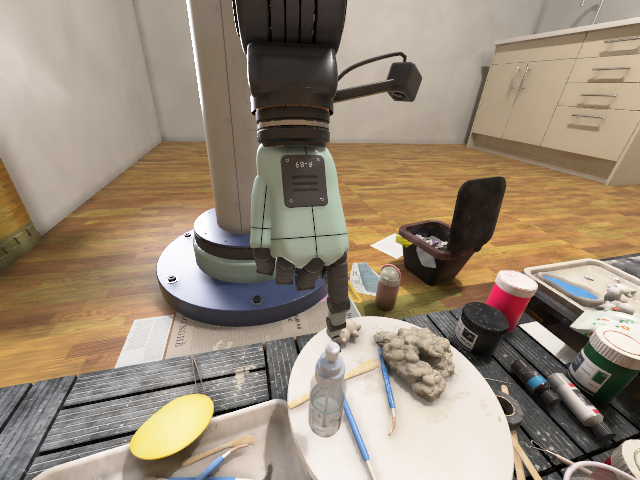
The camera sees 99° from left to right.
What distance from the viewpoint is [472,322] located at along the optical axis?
50.7 cm

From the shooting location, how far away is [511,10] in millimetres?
2548

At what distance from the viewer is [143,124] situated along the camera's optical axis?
189.1 centimetres

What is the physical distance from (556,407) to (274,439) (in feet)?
1.474

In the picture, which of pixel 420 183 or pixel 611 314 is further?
pixel 420 183

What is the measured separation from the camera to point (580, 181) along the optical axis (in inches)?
73.17

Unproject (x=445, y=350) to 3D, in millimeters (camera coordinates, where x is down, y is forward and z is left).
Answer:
(162, 403, -184)

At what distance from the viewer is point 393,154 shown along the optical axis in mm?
2340

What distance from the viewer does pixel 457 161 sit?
222.5 cm

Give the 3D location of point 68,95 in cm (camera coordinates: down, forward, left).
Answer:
(-55.9, 106.5, 97.3)

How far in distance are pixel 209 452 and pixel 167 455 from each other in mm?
55

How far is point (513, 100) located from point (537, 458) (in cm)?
282.2

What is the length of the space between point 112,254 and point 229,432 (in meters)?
0.668

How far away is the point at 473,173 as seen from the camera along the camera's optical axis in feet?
6.219

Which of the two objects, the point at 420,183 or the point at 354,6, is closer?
the point at 420,183

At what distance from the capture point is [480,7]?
2.467 meters

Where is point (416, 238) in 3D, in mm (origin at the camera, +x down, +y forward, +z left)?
(-4, 714, -250)

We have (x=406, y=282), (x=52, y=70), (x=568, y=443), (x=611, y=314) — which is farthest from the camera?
(x=52, y=70)

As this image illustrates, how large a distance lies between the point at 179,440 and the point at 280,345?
0.212m

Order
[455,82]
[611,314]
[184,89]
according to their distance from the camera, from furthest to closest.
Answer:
[455,82] → [184,89] → [611,314]

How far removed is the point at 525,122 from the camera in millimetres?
2271

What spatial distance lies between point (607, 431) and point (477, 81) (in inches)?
128.55

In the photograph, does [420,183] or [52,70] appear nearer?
[52,70]
